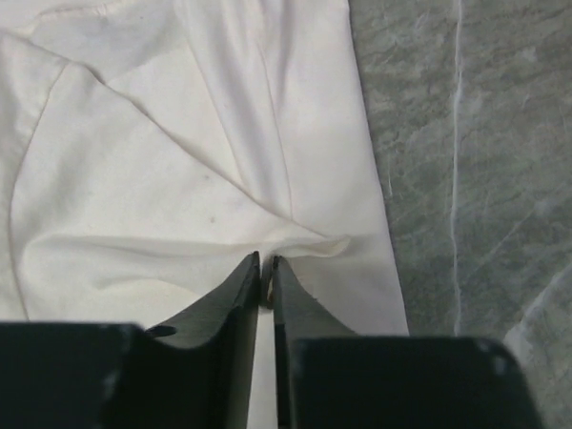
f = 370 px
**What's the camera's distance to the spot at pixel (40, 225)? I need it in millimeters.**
Estimated at 193 millimeters.

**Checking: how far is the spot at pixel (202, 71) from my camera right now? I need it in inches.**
Its depth is about 7.3 inches.

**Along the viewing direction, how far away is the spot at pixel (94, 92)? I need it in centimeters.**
20.6 centimeters.

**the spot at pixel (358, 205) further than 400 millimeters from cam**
no

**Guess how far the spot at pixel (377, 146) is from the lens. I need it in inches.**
Roughly 7.5 inches from the viewpoint.

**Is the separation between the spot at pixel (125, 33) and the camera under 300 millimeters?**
yes

